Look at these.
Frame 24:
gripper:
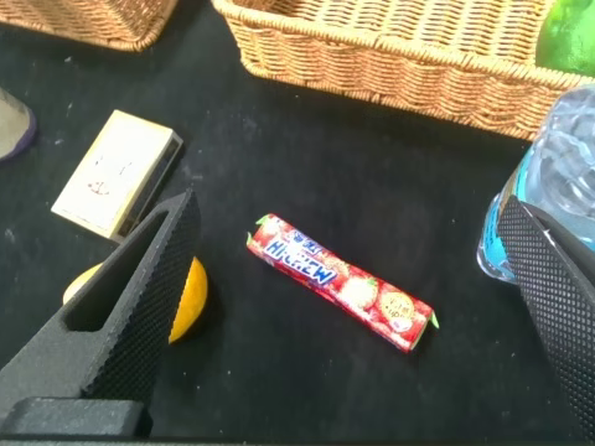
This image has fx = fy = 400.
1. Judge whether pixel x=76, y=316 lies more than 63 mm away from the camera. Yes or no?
yes
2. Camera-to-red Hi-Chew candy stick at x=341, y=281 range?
Depth: 250 mm.
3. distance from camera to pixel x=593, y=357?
Looks like 77 mm.
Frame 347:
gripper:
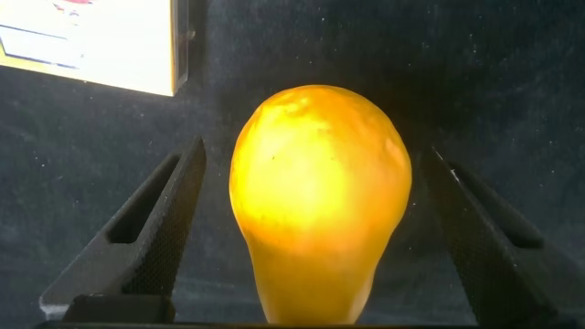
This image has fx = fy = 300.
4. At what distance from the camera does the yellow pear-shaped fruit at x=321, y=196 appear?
That's 83 mm.
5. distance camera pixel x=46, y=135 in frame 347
It's about 137 mm away.
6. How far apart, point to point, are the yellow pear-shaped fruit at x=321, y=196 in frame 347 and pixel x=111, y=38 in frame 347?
approx 84 mm
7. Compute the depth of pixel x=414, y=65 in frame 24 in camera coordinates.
250 mm.
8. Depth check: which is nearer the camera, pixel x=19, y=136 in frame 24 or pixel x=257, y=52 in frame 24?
pixel x=257, y=52 in frame 24
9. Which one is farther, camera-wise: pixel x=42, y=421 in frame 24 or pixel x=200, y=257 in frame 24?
I'd go with pixel x=200, y=257 in frame 24.
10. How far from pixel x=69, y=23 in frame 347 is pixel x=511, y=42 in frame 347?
About 153 mm, straight-line.
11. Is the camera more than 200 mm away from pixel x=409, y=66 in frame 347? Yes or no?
no
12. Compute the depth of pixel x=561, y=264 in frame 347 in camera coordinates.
Depth: 73 mm.
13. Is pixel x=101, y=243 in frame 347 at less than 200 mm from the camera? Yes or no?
yes
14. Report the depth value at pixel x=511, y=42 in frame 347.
I'd say 109 mm.
